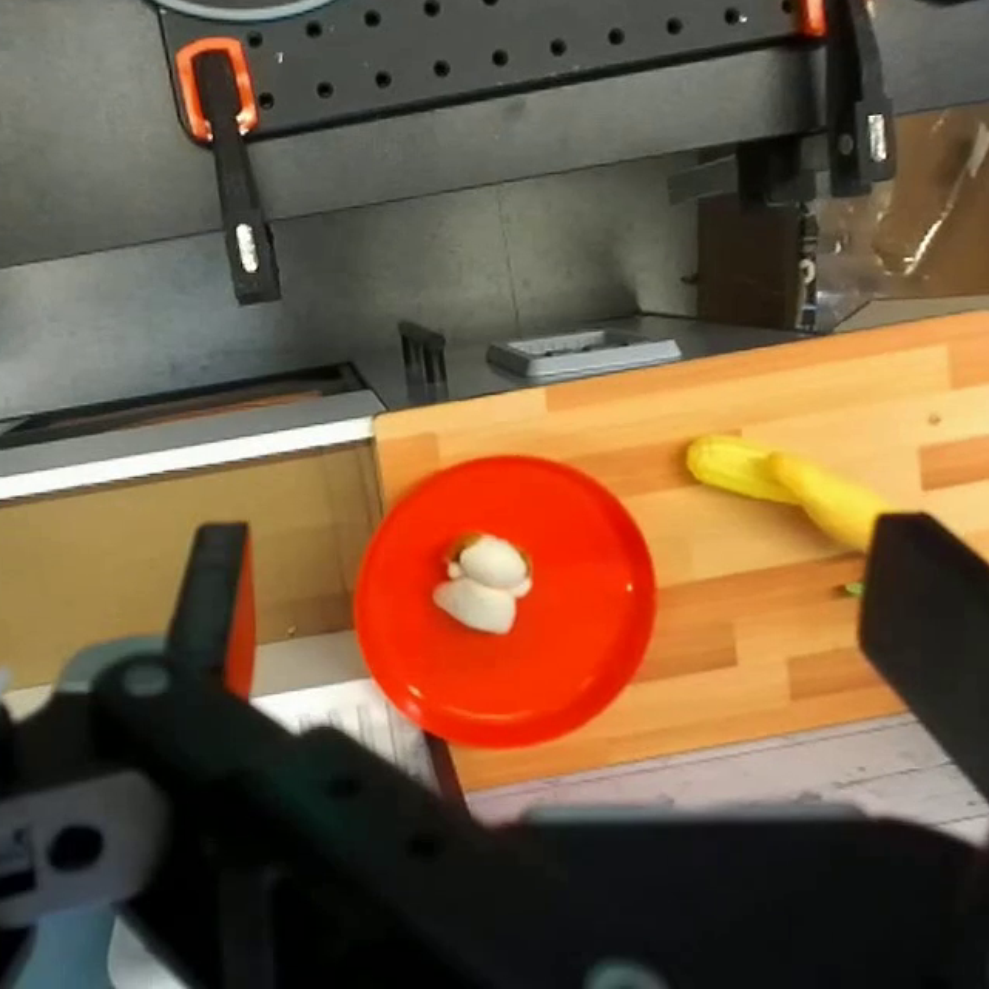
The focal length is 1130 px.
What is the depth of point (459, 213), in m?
1.302
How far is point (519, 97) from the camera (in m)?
0.493
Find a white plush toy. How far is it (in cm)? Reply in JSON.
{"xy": [483, 583], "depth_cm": 68.9}
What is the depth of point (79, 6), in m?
0.479
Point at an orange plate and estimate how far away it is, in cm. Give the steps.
Location: (580, 644)
Endpoints: (354, 602), (656, 602)
Span in pixels = 656 − 354 = 302 px
Physical span ≈ 18.7 cm
Depth = focal length × physical span ÷ span in pixels = 1130 × 18.7 ÷ 302 = 70.0 cm
